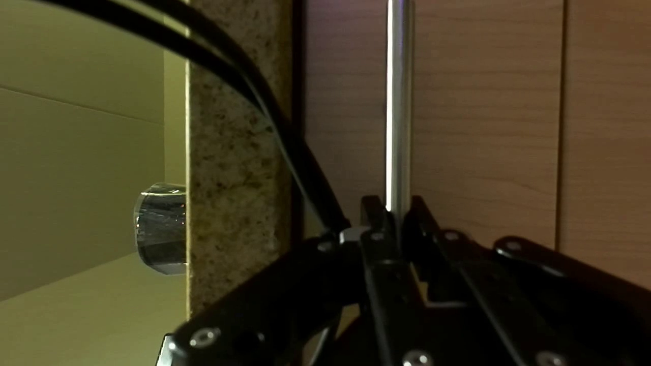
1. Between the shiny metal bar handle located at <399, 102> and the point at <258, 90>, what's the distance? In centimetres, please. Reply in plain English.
Approximately 6 cm.
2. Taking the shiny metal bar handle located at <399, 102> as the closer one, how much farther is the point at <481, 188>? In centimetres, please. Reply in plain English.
It's 3 cm deeper.
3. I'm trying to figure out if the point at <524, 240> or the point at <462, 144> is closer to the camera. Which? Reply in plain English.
The point at <524, 240> is in front.
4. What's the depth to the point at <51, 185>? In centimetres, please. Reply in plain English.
Estimated at 301 cm.
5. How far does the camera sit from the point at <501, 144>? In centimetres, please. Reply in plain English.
The point at <501, 144> sits about 18 cm away.
